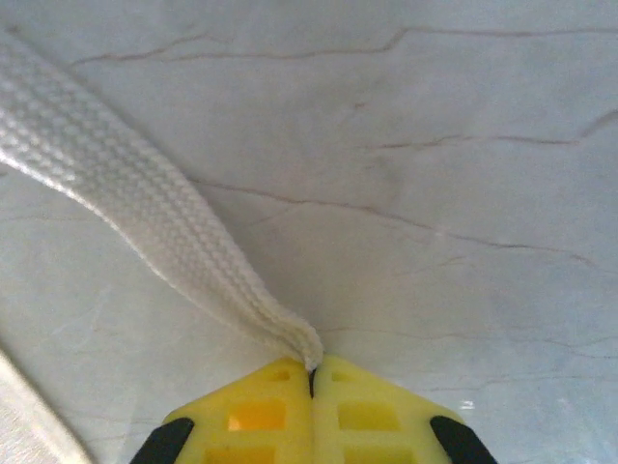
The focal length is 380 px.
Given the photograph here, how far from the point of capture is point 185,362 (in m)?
0.095

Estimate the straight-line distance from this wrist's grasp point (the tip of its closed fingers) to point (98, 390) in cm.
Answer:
5.9

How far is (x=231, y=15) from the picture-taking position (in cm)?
5.4

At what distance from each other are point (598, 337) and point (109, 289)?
0.109m

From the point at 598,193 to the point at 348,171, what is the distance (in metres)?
0.044

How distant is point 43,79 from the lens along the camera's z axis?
6.0cm

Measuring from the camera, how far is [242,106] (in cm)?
6.1

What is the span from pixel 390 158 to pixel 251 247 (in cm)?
3.2

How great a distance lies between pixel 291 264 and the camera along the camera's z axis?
77mm

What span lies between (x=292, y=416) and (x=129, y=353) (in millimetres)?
51

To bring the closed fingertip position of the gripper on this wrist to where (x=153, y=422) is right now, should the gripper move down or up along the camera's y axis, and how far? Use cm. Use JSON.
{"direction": "down", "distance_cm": 2.0}

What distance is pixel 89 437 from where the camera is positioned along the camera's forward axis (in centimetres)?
11.5

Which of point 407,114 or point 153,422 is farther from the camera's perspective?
point 153,422

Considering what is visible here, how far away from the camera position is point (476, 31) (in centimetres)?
5.4

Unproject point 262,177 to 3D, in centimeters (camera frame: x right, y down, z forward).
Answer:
(-0.8, -1.0, 6.7)

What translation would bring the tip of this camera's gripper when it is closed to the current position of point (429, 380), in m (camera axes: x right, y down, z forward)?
(0.030, 0.002, 0.001)

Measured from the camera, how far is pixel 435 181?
0.217 feet

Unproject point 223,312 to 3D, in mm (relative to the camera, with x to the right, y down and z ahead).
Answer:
(-18, 18, 84)

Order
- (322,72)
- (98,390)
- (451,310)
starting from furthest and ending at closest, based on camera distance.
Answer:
(98,390), (451,310), (322,72)

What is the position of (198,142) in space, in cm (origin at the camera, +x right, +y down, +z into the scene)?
(-1.8, -1.5, 6.5)

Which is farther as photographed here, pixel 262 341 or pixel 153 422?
pixel 153 422

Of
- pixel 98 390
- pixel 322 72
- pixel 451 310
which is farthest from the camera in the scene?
pixel 98 390

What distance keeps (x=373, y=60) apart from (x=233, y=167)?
0.094 ft

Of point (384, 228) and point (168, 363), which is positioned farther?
point (168, 363)

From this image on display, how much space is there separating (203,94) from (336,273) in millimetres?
42

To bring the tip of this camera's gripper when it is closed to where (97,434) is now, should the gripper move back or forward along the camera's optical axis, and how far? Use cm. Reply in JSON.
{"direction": "forward", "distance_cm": 2.1}

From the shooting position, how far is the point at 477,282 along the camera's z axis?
7.7 centimetres
